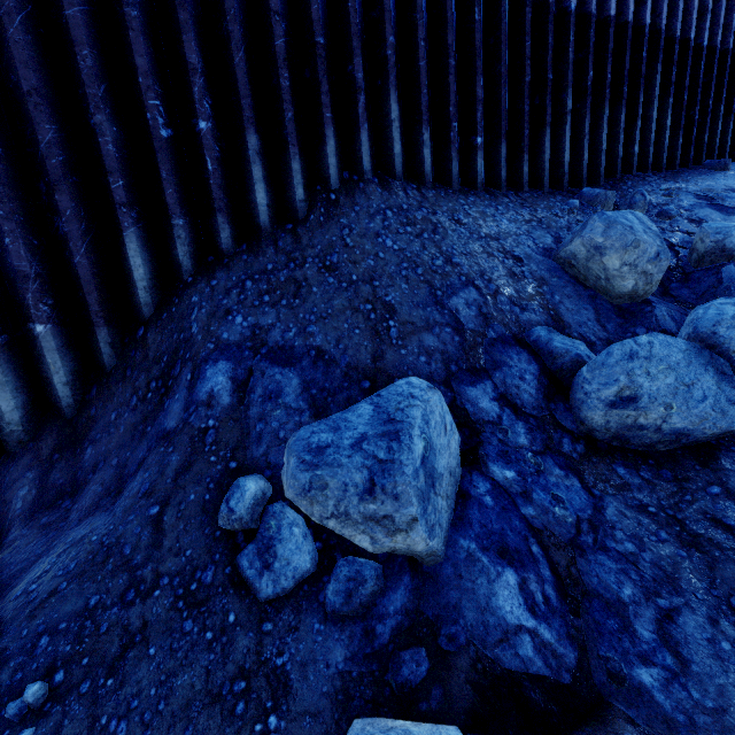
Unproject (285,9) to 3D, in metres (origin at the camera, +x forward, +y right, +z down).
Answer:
(4.34, -0.97, -4.23)

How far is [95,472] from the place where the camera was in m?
3.73

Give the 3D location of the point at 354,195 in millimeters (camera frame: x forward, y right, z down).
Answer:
(4938, -177, -2307)

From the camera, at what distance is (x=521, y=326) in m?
4.00

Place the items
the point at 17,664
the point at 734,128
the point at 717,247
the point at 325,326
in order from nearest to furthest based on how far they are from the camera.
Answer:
1. the point at 17,664
2. the point at 325,326
3. the point at 717,247
4. the point at 734,128

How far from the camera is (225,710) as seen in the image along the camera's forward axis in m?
1.97

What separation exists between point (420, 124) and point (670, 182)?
547 centimetres

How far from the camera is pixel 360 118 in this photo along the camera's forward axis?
16.0 ft

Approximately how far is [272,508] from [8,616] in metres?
2.00

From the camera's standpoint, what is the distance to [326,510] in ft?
6.96

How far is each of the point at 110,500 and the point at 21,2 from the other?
15.3ft

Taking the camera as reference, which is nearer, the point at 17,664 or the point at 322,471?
the point at 322,471

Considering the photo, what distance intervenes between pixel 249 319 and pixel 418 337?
1.82m

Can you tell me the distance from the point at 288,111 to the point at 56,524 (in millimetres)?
5084

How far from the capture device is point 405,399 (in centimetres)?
255

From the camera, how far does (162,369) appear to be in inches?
158

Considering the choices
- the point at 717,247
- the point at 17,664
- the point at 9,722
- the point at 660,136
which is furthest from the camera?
the point at 660,136

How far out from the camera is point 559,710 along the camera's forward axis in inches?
71.5

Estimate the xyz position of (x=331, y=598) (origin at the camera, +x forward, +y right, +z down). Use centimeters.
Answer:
(231, -23, 146)

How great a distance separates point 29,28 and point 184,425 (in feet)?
13.2

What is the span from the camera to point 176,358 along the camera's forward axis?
399cm

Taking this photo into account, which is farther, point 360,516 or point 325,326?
point 325,326

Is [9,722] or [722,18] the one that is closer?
[9,722]
